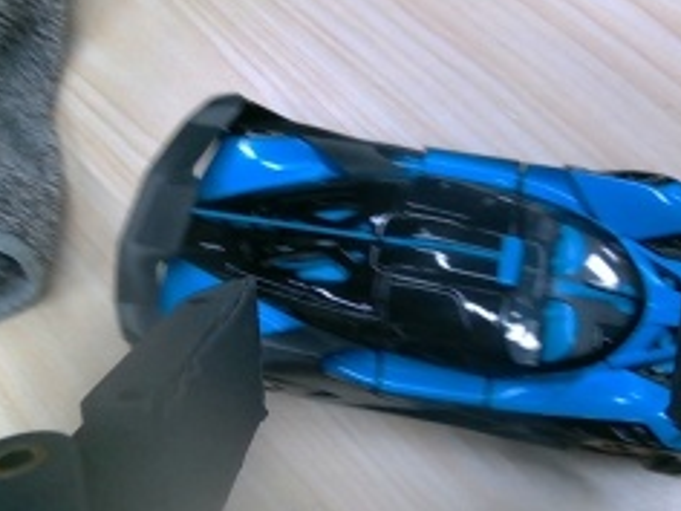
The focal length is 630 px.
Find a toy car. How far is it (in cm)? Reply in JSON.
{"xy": [471, 278], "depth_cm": 13.4}
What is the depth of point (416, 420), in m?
0.158
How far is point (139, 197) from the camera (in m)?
0.149
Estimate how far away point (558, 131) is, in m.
0.187
